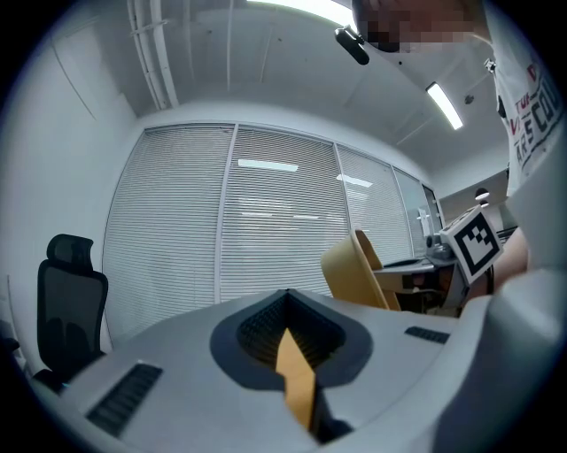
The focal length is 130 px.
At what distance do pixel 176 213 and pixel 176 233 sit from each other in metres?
0.13

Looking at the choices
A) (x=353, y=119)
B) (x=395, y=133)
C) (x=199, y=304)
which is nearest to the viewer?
(x=199, y=304)

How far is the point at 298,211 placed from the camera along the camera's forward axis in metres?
0.95

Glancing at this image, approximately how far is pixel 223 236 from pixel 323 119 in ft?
5.44

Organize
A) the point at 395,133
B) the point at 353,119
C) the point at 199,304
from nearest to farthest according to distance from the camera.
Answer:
the point at 199,304 < the point at 353,119 < the point at 395,133

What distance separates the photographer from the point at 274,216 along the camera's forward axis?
897mm

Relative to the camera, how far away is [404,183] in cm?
151.6

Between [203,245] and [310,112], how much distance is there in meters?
1.72

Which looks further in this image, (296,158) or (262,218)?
(296,158)

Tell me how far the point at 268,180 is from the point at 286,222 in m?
0.33

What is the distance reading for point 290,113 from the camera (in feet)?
3.79

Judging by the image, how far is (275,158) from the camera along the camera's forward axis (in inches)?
39.22

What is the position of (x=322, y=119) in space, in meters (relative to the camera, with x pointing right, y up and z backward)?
(0.438, 1.239, -1.274)

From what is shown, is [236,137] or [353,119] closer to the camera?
[236,137]

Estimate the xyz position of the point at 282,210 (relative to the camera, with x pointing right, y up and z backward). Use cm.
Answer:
(-1.4, 11.4, -92.2)

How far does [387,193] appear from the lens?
1.31 meters

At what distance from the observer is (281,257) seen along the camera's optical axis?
0.85 meters

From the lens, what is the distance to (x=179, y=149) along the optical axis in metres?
0.79

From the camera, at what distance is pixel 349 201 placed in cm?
110.5

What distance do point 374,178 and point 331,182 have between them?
2.160 feet

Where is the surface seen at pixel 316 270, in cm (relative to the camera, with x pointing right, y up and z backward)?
(22.9, -30.9, -89.9)

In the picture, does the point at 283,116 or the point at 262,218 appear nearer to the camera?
the point at 262,218

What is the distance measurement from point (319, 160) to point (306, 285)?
1048 millimetres
